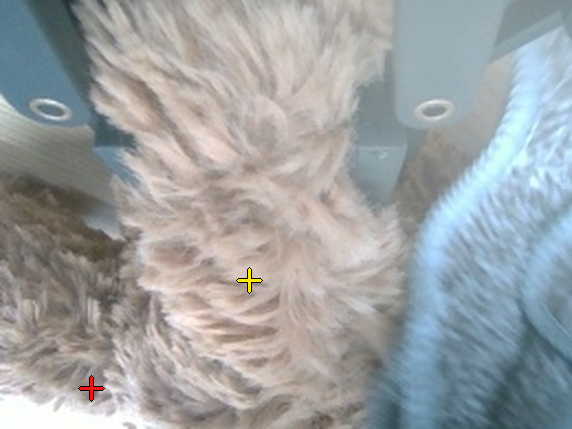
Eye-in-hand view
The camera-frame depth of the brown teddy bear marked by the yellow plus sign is 8.2 centimeters.
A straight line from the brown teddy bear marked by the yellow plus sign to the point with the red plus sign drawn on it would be 7.9 centimeters long.
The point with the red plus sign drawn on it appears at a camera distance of 13.4 centimeters.
